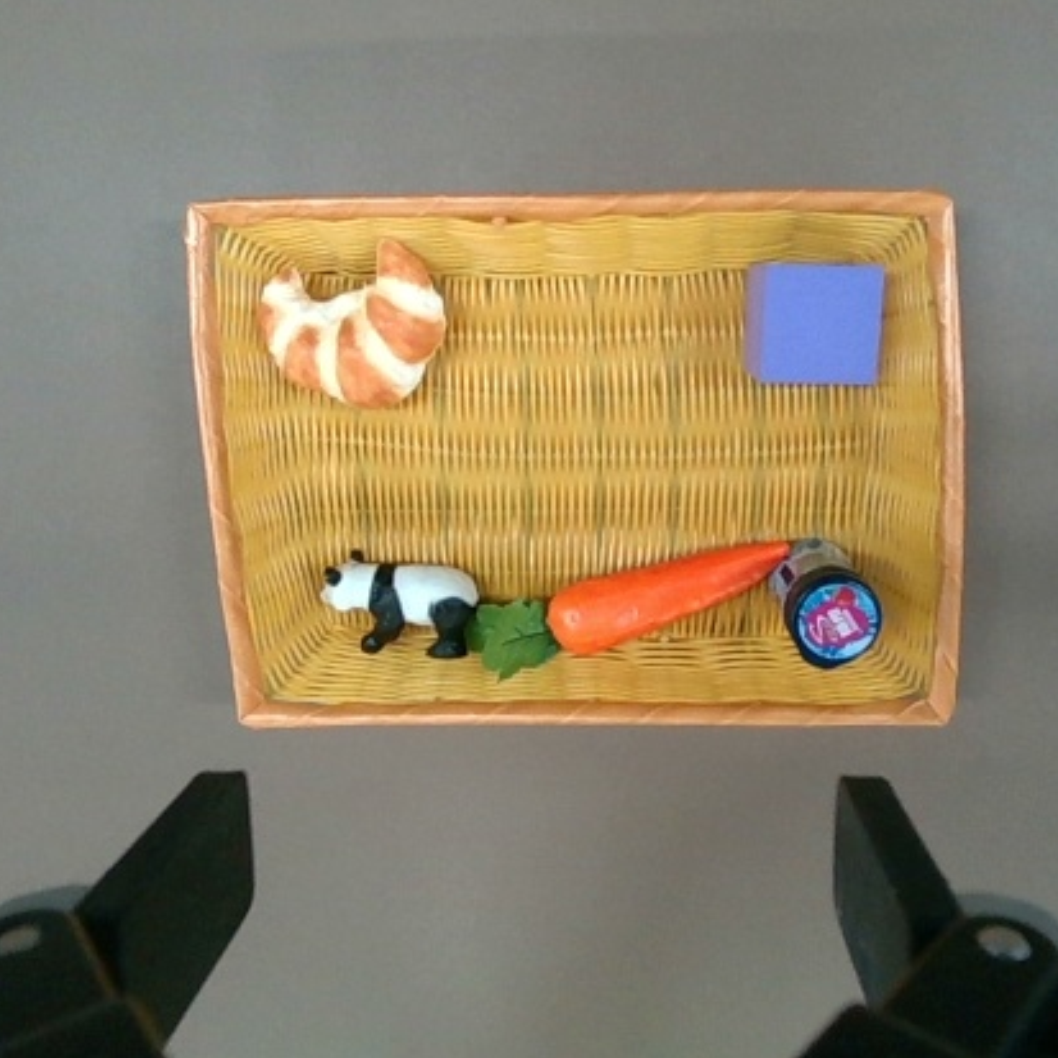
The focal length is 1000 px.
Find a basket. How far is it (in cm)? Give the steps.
Location: (587, 429)
Opposite edges: (207, 461), (962, 457)
Apparent size = √((962 − 207)² + (461 − 457)²) = 755 px
Physical size ≈ 39.8 cm
Depth = focal length × physical size / apparent size = 1000 × 39.8 / 755 = 52.7 cm
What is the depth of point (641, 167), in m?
0.563
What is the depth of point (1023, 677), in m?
0.599
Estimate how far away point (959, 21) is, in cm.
54.9
